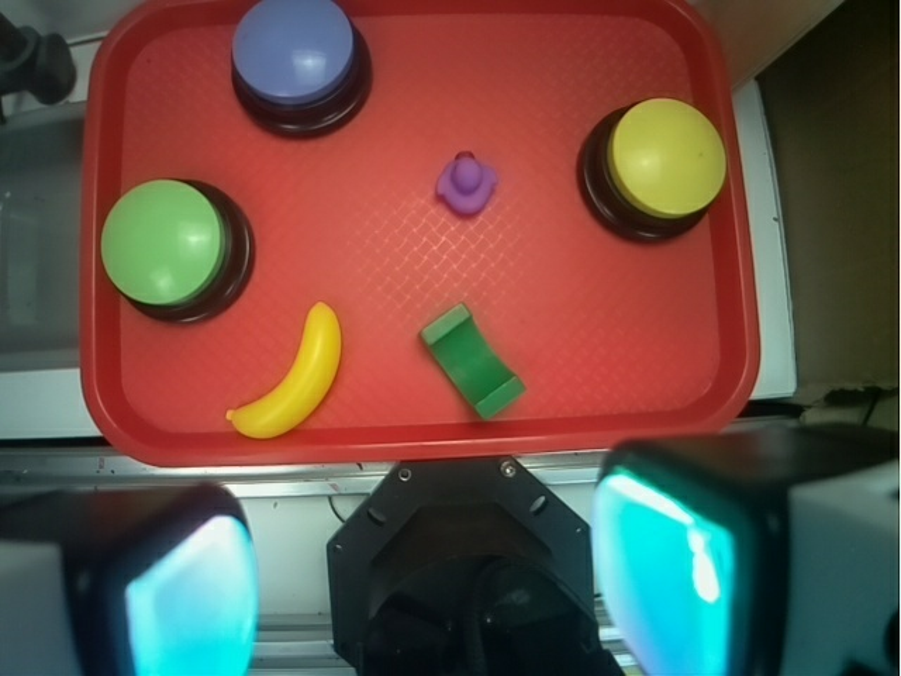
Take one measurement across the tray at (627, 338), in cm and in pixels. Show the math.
Physical size ≈ 41.0 cm
Opposite edges: (82, 233), (748, 233)
Size in the image = 748 - 82 = 666 px
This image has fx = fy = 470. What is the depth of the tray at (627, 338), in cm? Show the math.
Distance = focal length * physical size / size in the image = 470 * 41.0 / 666 = 28.9 cm
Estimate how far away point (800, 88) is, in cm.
27.5
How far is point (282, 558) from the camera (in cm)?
28.0
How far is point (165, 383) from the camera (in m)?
0.28
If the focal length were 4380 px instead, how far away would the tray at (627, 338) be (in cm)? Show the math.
Distance = focal length * physical size / size in the image = 4380 * 41.0 / 666 = 269.6 cm
